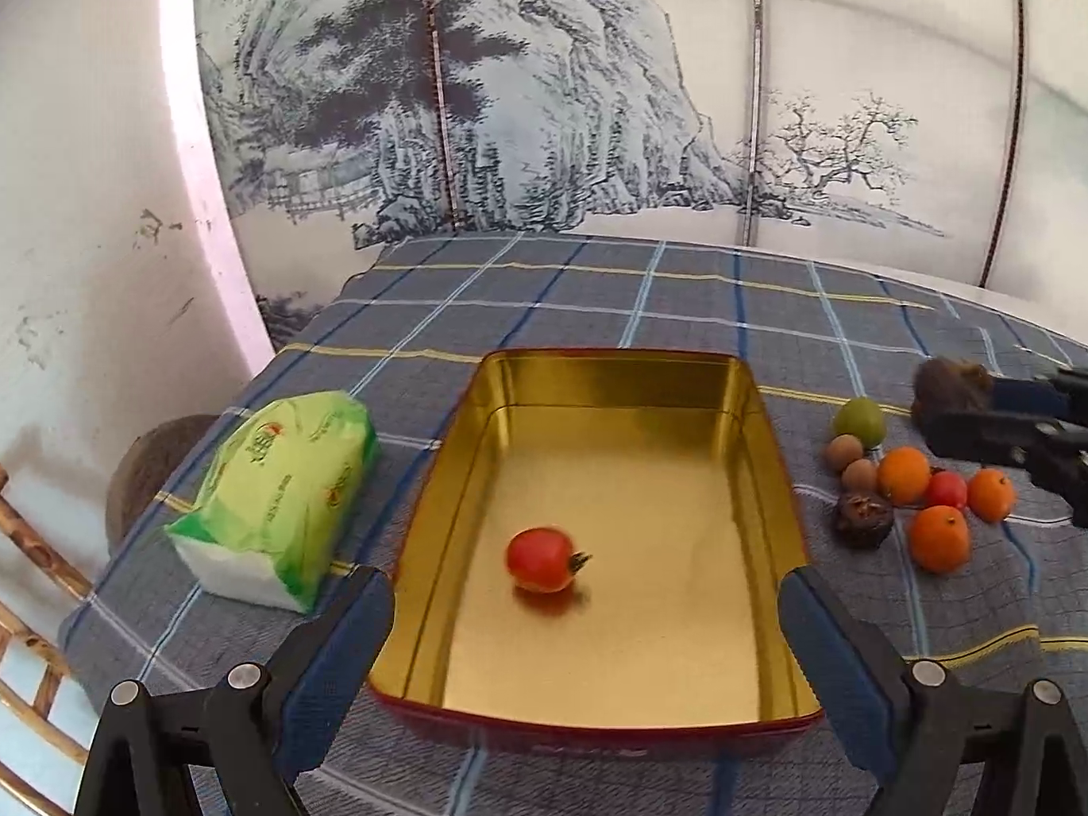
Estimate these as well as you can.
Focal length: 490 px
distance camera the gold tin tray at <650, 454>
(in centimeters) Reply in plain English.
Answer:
The gold tin tray at <650, 454> is at a depth of 31.1 cm.
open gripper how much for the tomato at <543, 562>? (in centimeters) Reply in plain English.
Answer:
To grasp the tomato at <543, 562>, the gripper must open about 3.5 cm.
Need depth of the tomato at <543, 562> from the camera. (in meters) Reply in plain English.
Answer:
The tomato at <543, 562> lies at roughly 0.224 m from the camera.
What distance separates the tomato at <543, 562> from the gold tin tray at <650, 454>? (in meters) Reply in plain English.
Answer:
A string stretched from the tomato at <543, 562> to the gold tin tray at <650, 454> would measure 0.116 m.
